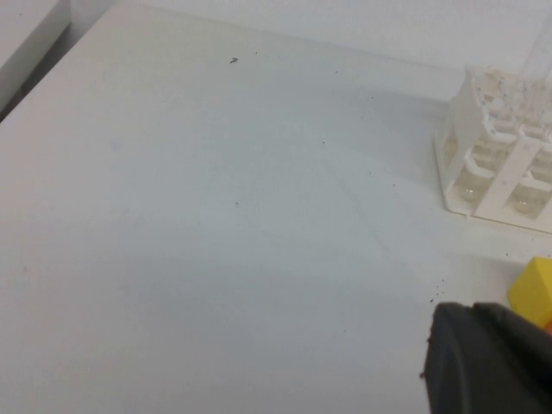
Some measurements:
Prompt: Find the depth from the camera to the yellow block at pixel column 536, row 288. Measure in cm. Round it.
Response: 31 cm

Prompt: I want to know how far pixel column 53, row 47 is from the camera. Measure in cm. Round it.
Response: 59 cm

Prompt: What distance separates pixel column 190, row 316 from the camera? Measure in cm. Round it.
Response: 29 cm

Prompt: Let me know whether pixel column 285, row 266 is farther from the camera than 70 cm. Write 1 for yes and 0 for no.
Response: 0

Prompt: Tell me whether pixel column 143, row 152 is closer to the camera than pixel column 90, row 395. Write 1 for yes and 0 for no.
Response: 0

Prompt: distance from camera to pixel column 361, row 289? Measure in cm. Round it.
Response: 32 cm

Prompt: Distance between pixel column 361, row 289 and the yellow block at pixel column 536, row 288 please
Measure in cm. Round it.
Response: 10 cm

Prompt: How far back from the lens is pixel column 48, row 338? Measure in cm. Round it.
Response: 27 cm

